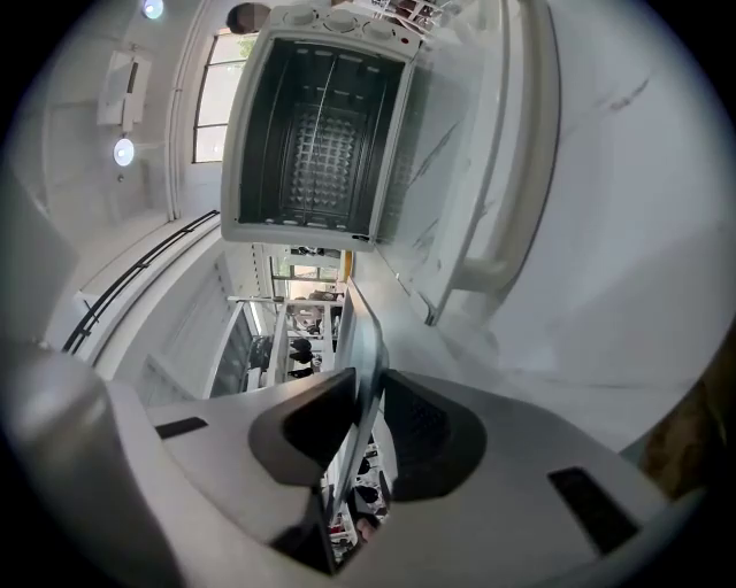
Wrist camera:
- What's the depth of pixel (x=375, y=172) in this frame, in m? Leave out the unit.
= 0.268
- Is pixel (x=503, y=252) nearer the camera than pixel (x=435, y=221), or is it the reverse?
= pixel (x=503, y=252)
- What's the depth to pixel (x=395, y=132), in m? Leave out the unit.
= 0.211
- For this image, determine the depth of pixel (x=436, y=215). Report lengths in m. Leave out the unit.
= 0.170
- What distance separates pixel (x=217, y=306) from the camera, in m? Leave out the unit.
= 2.576
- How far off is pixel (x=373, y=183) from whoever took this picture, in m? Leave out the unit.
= 0.272
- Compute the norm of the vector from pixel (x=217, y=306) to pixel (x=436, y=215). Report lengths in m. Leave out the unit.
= 3.777
